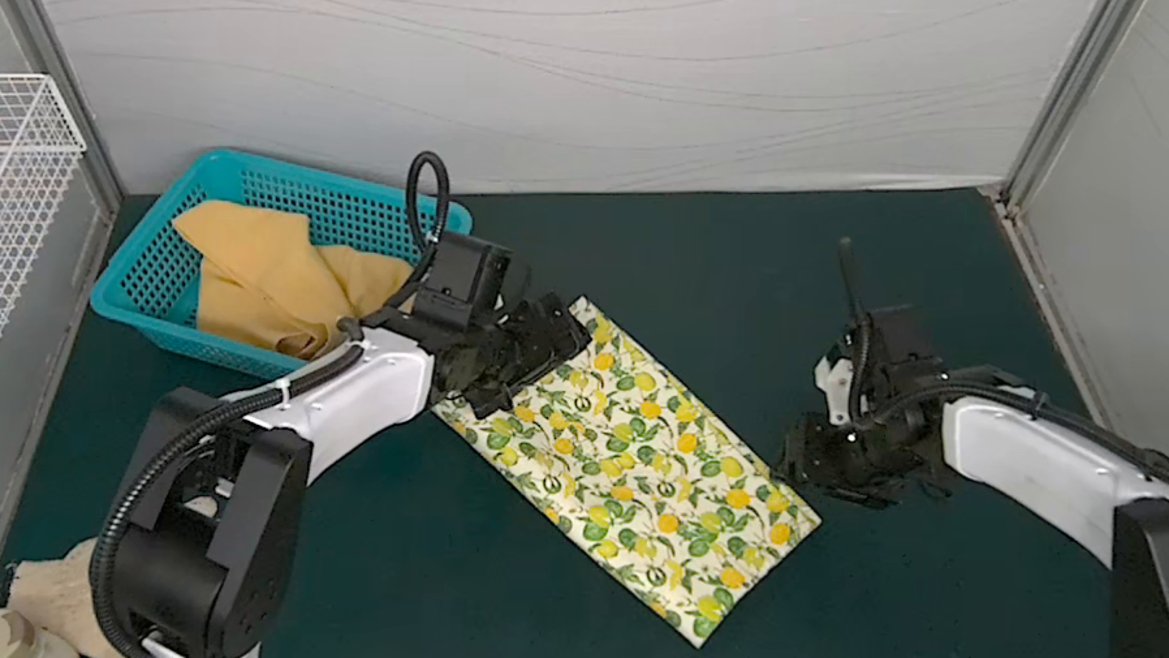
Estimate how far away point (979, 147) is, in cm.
123.6
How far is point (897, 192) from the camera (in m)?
1.294
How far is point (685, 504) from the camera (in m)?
0.954
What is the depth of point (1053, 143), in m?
1.191
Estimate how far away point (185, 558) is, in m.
0.508
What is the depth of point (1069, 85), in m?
1.130
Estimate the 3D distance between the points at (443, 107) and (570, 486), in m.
0.496
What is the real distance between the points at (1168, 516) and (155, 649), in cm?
54.3
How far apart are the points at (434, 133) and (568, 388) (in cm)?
36.1
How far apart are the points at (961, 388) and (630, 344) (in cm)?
45.2
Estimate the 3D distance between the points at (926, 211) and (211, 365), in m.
0.915
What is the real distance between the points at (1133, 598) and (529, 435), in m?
0.585
